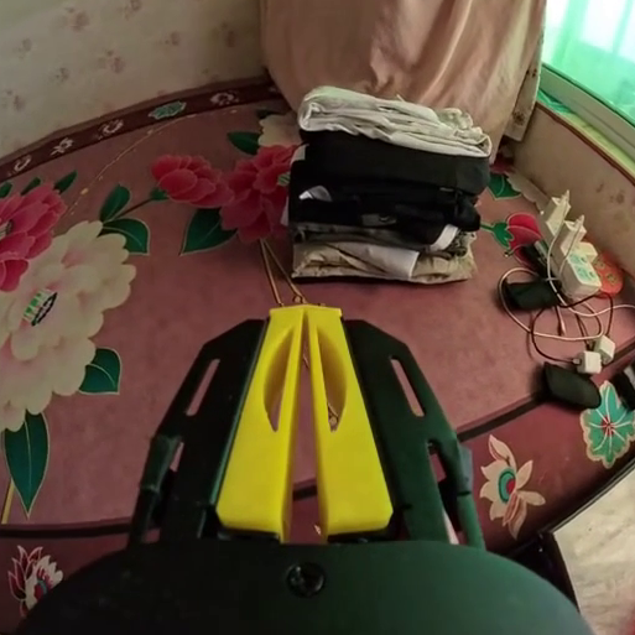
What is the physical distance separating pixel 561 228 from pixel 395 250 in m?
0.500

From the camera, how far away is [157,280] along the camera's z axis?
90.1 cm

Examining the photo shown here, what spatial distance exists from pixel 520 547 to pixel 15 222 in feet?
6.473

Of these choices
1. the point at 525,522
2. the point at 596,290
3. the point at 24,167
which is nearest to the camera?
the point at 525,522

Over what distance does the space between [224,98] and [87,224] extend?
100.9 cm

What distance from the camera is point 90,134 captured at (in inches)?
56.86

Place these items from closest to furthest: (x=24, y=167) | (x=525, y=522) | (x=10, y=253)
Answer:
(x=525, y=522) → (x=10, y=253) → (x=24, y=167)

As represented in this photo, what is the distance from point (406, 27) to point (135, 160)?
116.2cm

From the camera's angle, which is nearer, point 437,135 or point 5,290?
point 437,135

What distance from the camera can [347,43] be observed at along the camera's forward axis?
998 mm

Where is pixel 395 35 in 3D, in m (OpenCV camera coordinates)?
(0.251, -0.870, 0.850)

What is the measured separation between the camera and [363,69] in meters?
1.001

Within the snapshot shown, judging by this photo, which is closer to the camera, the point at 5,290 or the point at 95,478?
the point at 95,478

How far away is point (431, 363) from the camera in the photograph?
76.2 centimetres

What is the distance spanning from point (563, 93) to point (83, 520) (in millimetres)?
1989

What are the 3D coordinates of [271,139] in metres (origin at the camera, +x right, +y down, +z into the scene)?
(-0.184, -0.729, 1.303)

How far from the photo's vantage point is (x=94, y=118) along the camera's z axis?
154.9 cm

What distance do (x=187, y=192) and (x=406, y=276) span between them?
0.813 meters

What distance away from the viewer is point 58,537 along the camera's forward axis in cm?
51.0

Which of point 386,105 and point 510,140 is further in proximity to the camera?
point 510,140

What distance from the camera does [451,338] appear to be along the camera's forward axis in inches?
31.42

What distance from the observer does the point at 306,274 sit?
87.4 cm

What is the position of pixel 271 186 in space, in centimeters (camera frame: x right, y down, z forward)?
(-15.6, -45.0, 113.3)
